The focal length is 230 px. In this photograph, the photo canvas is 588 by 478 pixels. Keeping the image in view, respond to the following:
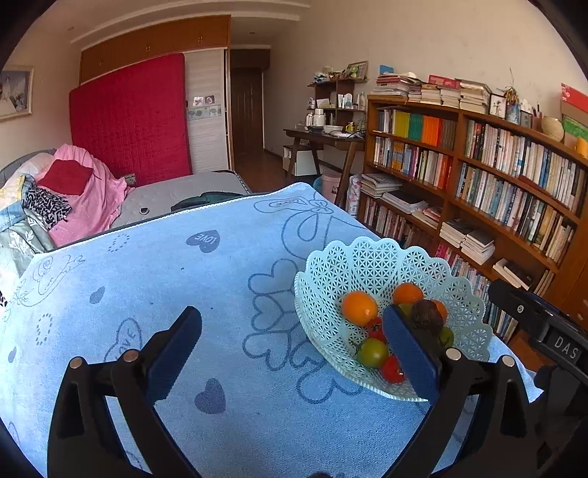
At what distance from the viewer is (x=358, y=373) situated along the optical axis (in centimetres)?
16.0

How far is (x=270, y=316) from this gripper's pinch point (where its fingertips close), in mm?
132

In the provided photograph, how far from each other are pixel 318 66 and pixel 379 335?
10.432 ft

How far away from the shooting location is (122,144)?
2082mm

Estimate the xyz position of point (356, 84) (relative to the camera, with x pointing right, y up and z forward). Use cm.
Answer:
(64.5, 158.9, 179.5)

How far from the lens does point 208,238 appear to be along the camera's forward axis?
39.1 cm

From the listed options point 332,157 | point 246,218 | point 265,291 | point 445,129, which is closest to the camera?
point 265,291

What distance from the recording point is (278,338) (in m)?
0.225

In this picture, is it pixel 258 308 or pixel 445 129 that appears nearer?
pixel 258 308

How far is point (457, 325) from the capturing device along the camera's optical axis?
0.195 metres

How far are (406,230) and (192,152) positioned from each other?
2.838m

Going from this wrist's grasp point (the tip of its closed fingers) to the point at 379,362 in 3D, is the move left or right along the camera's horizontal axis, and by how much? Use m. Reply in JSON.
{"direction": "right", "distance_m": 0.077}

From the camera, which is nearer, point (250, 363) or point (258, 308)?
point (250, 363)

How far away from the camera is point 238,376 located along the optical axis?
0.610 feet

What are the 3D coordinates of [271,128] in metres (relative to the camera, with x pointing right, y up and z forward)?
(-0.432, 2.464, 4.421)

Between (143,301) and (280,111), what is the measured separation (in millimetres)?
4400

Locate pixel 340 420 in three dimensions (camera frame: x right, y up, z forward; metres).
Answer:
(0.041, -0.152, 0.146)

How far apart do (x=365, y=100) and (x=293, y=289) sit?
2.126 m

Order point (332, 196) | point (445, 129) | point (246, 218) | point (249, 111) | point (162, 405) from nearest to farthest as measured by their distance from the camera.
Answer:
point (162, 405) → point (246, 218) → point (445, 129) → point (332, 196) → point (249, 111)

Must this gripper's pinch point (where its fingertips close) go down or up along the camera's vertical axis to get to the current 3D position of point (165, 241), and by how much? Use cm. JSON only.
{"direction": "up", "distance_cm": 3.7}

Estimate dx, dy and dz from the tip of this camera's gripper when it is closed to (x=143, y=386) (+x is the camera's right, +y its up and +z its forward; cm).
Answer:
(-5.0, -1.4, -7.8)

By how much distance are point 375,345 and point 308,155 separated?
2.832m

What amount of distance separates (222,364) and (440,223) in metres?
1.374

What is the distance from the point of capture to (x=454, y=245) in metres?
1.080

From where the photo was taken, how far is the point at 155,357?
0.208 feet

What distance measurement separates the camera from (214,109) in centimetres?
271.9
